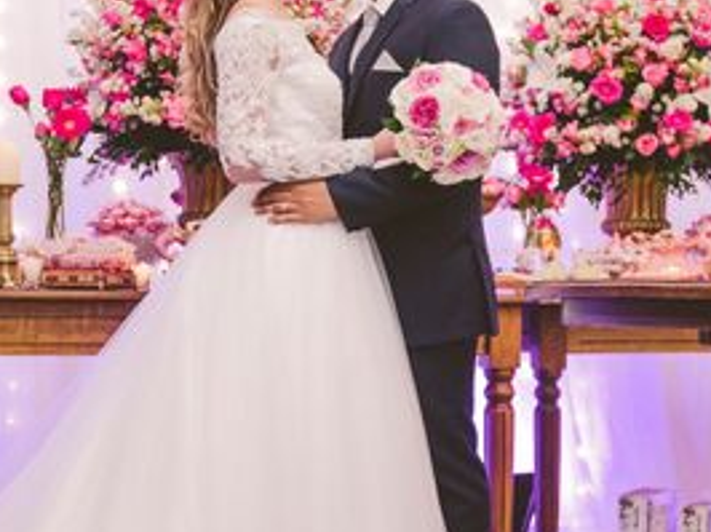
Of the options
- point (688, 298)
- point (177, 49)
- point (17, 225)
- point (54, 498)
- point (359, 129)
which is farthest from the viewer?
point (17, 225)

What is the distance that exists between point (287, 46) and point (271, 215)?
0.37 meters

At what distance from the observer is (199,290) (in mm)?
3123

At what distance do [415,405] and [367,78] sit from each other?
2.56 feet

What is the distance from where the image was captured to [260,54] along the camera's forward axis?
3253 millimetres

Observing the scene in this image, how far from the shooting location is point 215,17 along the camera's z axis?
3.38 meters

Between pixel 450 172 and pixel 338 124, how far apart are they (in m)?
0.32

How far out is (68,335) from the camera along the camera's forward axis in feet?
12.8

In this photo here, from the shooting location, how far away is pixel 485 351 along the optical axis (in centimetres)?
422

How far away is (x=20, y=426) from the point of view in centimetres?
496

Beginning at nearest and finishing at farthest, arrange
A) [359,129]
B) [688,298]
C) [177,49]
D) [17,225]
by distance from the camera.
[688,298], [359,129], [177,49], [17,225]

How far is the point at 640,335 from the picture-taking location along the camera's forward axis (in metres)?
4.48

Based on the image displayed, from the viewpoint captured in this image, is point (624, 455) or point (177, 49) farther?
point (624, 455)

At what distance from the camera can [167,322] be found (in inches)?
122

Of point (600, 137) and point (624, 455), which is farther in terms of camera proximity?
point (624, 455)

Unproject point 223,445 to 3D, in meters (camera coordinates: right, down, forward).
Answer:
(-0.25, 0.34, 2.94)

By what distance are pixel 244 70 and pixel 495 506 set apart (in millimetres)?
1515

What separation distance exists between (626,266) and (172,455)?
1.96 m

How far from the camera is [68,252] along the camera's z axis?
395 centimetres

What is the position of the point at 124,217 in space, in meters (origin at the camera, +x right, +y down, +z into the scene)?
(-0.66, -0.14, 4.33)

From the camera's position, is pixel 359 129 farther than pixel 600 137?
No

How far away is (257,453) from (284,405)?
11cm

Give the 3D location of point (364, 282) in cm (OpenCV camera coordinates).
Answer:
(2, 3, 323)
